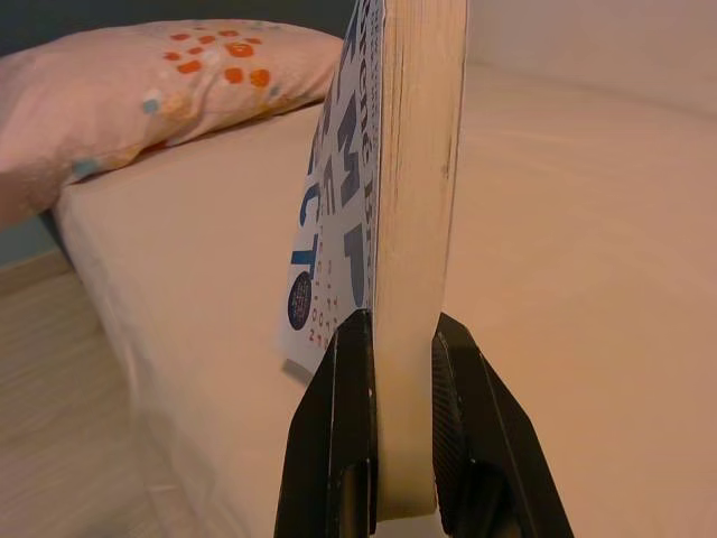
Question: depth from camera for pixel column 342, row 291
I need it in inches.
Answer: The depth is 5.9 in.

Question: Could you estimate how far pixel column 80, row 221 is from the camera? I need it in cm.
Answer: Looks like 54.5 cm.

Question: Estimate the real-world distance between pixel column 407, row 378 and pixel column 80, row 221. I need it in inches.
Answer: Around 23.0 in, point to point.

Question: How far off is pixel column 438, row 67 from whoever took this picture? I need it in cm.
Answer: 8.0 cm, roughly.

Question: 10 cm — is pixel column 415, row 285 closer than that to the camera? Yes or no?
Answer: Yes

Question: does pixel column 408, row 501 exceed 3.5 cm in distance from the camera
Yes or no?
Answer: Yes

